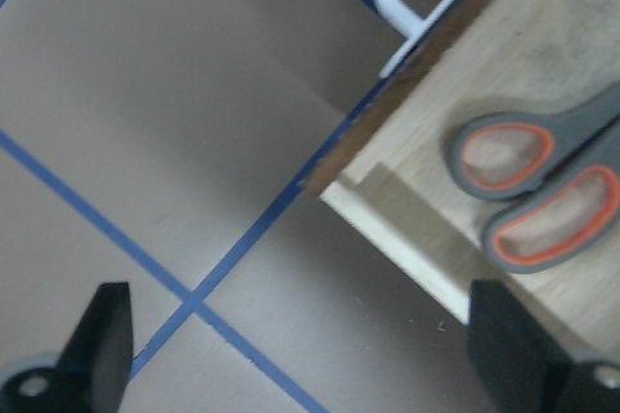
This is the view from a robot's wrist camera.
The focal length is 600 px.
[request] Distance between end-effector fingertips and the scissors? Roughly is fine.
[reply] roughly 23cm
